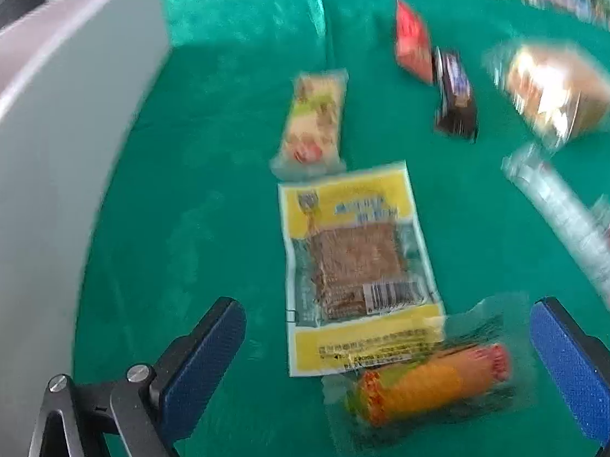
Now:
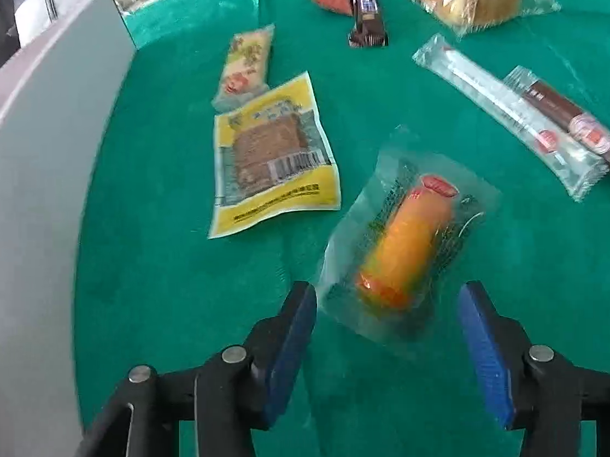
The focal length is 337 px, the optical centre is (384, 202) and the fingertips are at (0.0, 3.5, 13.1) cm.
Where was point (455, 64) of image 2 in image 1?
[548, 189]
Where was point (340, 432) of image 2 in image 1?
out of view
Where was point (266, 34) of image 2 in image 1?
[340, 86]
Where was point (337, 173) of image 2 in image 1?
[443, 315]
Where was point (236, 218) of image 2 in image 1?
[321, 350]
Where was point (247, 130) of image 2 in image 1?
[330, 228]
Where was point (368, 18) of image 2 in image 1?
[461, 105]
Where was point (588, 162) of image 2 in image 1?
out of view
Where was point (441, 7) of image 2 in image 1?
[535, 109]
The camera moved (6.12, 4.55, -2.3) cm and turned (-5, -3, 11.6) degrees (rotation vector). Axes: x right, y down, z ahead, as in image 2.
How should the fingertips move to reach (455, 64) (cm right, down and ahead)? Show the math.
In image 1: (548, 189)
Lens distortion: too large to triangulate
Depth ≈ 20.7 cm
Right of the camera ≈ 4.7 cm
Down from the camera ≈ -9.1 cm
From the fingertips = (right, down, depth) − fingertips = (4.7, -9.1, 20.7) − (0.0, 3.5, 13.1) = (4.7, -12.6, 7.6) cm
Between the fingers? no
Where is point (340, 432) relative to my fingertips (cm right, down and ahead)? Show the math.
In image 1: out of view, so can't triangulate
Depth ≈ 11.2 cm
Right of the camera ≈ -1.8 cm
Down from the camera ≈ 9.3 cm
From the fingertips = (right, down, depth) − fingertips = (-1.8, 9.3, 11.2) − (0.0, 3.5, 13.1) = (-1.8, 5.8, -1.9) cm
Between the fingers? no
